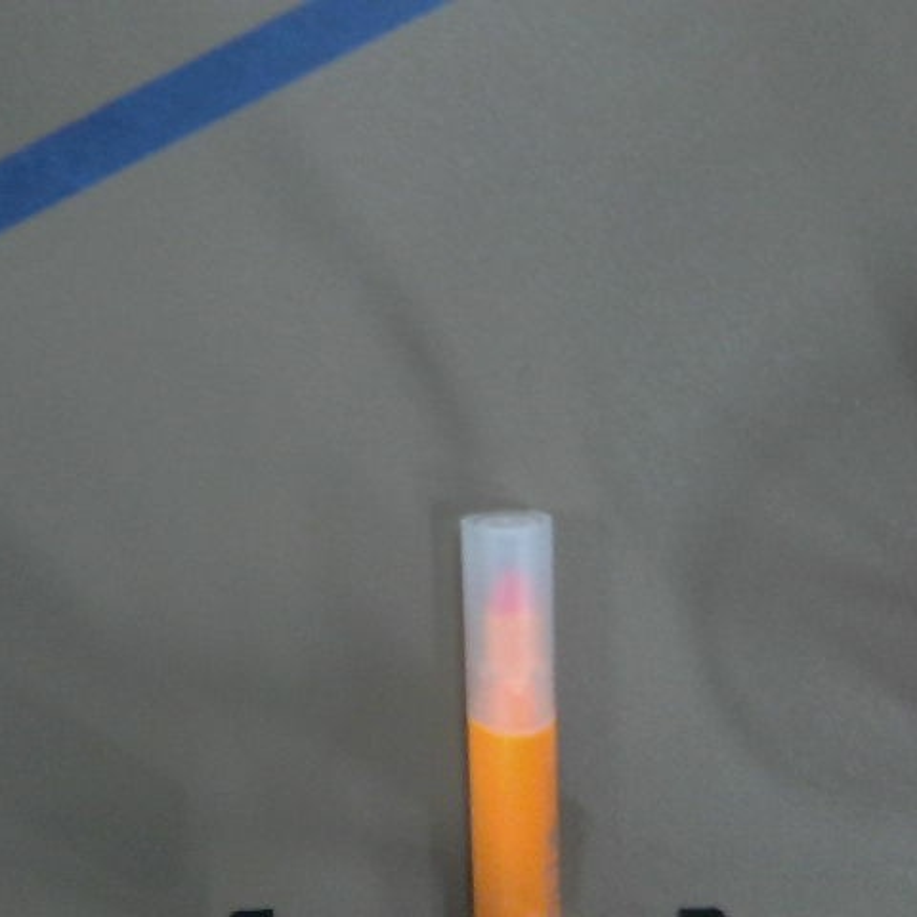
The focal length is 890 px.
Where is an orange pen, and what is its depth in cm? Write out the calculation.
Position in the image: (509, 545)
Opposite edges: (469, 715), (555, 713)
Size in the image = √((555 − 469)² + (715 − 713)²) = 86 px
True size ≈ 1.5 cm
Distance = focal length × true size / size in the image = 890 × 1.5 / 86 = 15.5 cm
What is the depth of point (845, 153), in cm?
15.3
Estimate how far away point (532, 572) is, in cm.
15.0
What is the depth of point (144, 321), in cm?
14.9
